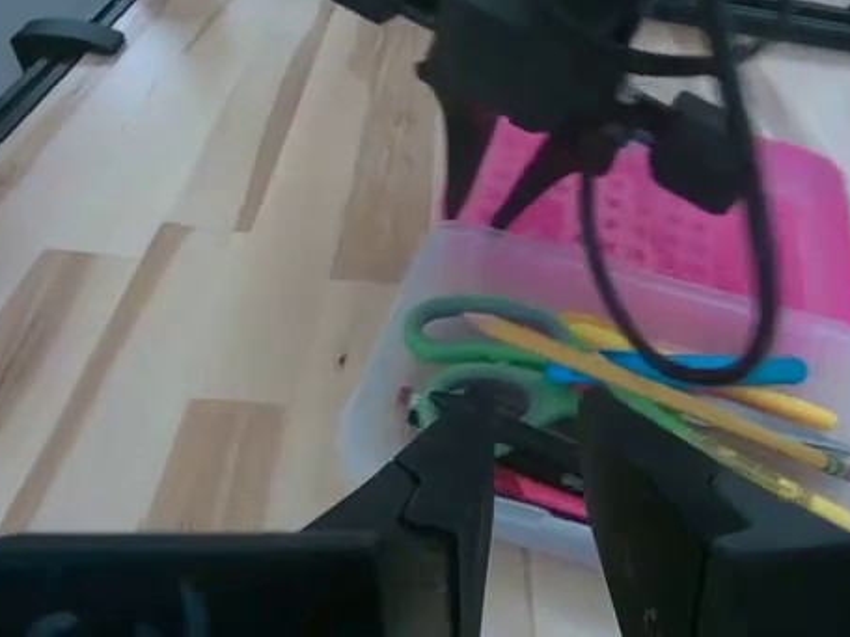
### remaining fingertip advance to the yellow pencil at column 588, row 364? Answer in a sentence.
The yellow pencil at column 588, row 364 lies ahead of the gripper tips, along the gripper axis, by 4.8 in.

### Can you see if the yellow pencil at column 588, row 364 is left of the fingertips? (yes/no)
no

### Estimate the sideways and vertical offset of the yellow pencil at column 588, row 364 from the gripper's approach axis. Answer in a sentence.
The in-plane displacement from the gripper axis to the yellow pencil at column 588, row 364 amounts to 1.3 in right and 2.0 in down.

